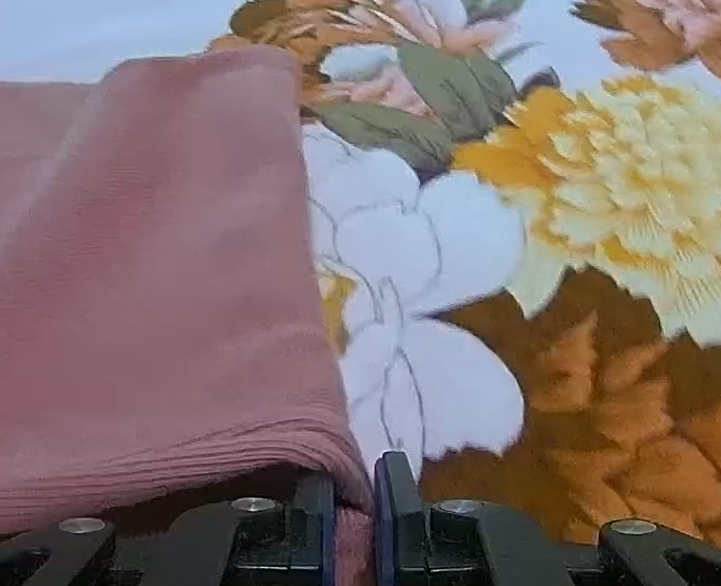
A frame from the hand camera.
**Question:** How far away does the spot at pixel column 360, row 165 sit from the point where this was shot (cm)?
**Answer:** 25.3 cm

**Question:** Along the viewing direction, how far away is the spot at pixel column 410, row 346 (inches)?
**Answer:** 7.6 in

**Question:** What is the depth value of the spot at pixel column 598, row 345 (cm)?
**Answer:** 18.7 cm

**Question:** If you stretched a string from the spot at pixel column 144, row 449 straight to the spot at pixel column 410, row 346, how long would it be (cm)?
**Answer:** 7.5 cm

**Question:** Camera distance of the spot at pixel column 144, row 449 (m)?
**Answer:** 0.144 m

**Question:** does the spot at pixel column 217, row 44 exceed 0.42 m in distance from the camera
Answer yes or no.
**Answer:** No

